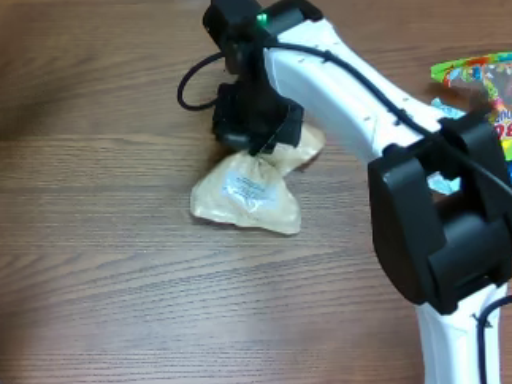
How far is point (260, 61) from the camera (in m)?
0.661
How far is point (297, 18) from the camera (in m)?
0.658
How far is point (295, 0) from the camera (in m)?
0.679
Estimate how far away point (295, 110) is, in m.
0.835
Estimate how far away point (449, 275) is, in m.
0.521
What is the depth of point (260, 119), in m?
0.787
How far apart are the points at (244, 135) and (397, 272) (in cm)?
30.2
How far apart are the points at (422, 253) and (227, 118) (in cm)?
35.4
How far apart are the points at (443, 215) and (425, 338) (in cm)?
14.1
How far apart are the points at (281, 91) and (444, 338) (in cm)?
24.9
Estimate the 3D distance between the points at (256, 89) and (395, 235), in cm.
25.9
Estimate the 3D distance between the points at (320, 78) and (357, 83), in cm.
3.1
